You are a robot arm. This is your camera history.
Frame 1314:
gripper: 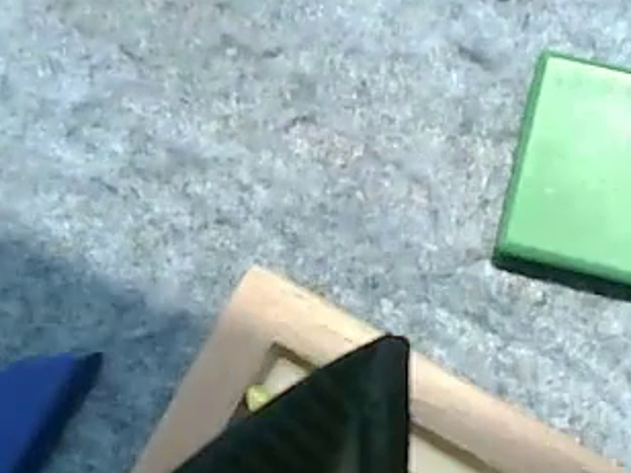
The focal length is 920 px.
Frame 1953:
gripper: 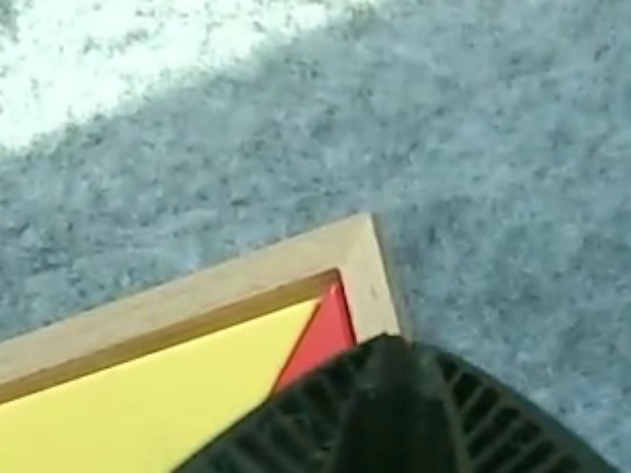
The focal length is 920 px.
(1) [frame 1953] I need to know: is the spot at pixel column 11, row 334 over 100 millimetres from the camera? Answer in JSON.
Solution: {"value": true}
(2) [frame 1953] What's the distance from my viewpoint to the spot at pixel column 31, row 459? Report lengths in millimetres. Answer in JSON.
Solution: {"value_mm": 210}
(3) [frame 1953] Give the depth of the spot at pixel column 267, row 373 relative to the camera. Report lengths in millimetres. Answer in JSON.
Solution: {"value_mm": 190}
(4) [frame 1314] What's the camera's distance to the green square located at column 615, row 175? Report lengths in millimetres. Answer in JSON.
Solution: {"value_mm": 147}
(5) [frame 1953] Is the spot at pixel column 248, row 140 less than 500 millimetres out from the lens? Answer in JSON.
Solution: {"value": true}
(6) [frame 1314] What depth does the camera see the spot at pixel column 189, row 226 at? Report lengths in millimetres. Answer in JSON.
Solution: {"value_mm": 169}
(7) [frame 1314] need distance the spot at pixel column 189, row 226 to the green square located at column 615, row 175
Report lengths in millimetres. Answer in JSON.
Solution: {"value_mm": 75}
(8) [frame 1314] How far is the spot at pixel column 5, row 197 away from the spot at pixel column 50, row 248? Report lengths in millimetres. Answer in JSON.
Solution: {"value_mm": 13}
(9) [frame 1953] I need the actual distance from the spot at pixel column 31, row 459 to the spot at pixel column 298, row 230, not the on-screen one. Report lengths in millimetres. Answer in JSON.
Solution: {"value_mm": 73}
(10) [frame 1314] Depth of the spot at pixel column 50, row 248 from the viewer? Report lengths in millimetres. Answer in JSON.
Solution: {"value_mm": 174}
